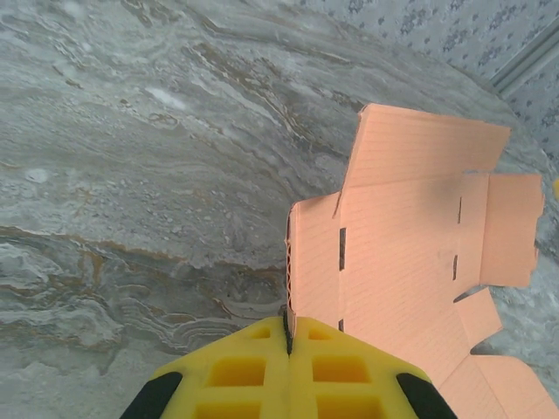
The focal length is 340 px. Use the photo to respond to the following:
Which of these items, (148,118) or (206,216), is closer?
(206,216)

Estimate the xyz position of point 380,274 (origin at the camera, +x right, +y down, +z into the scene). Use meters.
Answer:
(0.052, 0.035, 0.185)

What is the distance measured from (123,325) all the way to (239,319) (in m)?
0.063

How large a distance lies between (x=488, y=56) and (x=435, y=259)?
64.8 centimetres

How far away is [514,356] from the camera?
0.952ft

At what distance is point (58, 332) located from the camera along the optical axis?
159 millimetres

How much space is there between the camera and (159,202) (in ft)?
0.720

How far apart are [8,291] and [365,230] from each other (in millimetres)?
172

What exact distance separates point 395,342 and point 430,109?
39.4 cm

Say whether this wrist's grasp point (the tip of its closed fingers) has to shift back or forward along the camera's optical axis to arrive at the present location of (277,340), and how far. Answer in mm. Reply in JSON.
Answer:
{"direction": "back", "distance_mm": 17}

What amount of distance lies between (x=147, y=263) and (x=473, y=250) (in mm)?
248

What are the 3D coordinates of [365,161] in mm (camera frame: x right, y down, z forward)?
(37, -22, 153)

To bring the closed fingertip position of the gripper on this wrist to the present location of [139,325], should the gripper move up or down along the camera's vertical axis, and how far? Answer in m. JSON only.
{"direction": "down", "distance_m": 0.025}

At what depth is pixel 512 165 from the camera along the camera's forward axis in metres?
0.520

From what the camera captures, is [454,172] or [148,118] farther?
[148,118]

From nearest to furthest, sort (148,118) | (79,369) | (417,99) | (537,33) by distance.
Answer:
(79,369) → (148,118) → (417,99) → (537,33)

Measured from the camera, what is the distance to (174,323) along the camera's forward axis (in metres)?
0.184

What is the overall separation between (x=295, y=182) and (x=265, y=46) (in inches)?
7.47

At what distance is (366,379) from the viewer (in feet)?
0.209

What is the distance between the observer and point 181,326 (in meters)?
0.185

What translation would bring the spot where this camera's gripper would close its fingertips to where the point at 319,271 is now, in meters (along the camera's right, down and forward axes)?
(0.013, -0.010, 0.045)

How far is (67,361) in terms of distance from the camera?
15.5 centimetres

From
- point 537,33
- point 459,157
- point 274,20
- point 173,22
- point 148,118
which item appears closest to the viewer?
point 459,157

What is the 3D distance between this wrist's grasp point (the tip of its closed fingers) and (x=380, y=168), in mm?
101

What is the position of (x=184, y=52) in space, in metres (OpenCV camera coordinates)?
(-0.091, -0.144, 0.313)

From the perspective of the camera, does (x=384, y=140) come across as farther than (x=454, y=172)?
No

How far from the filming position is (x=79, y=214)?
0.193 m
